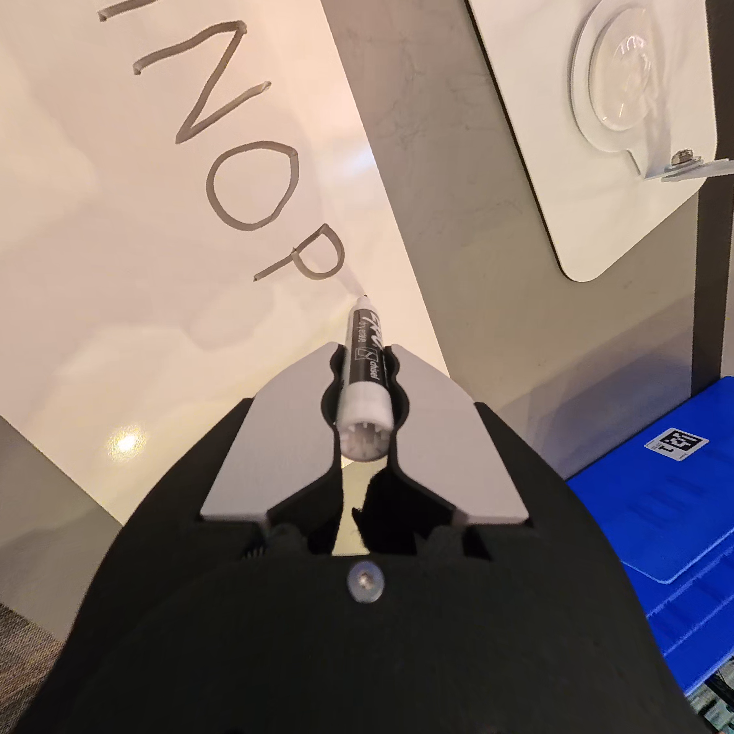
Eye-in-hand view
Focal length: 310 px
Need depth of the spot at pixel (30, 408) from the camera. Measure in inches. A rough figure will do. 6 inches
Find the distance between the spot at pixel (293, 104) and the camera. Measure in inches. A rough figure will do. 6 inches
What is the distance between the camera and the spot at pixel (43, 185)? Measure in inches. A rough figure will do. 5 inches
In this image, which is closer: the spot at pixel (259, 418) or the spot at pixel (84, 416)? The spot at pixel (259, 418)
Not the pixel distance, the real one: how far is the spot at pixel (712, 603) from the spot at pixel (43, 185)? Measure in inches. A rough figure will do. 25 inches
